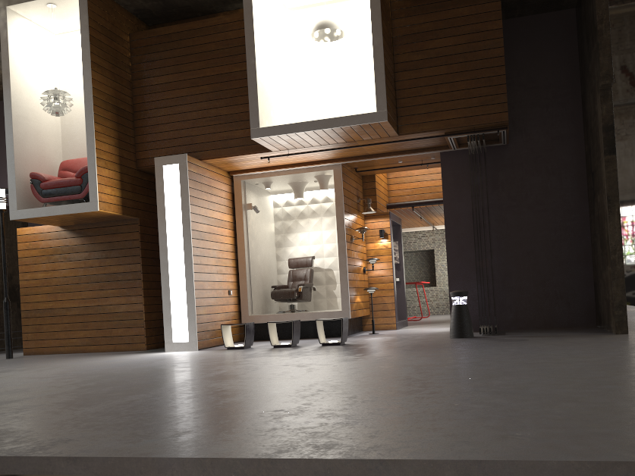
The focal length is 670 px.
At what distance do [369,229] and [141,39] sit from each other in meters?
5.04

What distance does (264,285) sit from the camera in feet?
42.4

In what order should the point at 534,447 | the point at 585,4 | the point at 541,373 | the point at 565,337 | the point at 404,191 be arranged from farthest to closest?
the point at 404,191, the point at 585,4, the point at 565,337, the point at 541,373, the point at 534,447

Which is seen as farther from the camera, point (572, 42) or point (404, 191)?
point (404, 191)

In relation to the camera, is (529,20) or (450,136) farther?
(529,20)

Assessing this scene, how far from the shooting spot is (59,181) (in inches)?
417

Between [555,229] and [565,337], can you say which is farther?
[555,229]

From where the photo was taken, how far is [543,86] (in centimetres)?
1105

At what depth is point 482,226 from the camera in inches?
425

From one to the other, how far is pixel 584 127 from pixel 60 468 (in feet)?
31.8

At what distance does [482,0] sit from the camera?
10.0 m

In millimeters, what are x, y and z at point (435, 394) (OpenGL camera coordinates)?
(792, -1047, -4431)

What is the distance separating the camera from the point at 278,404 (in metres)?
4.41

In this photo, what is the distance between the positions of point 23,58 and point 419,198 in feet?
26.1

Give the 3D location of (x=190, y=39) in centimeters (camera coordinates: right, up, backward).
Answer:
(-209, 324, -1129)

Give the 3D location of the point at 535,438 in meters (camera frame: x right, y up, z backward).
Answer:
(0.98, -0.90, -2.96)

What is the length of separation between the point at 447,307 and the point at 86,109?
13.2 m

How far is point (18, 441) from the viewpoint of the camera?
3622 millimetres

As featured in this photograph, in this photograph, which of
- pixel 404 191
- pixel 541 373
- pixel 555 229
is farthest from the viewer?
pixel 404 191

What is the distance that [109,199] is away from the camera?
1054 centimetres

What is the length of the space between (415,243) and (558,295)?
1019 centimetres

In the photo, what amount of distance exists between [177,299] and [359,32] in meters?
5.26

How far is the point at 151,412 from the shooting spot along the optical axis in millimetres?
4370
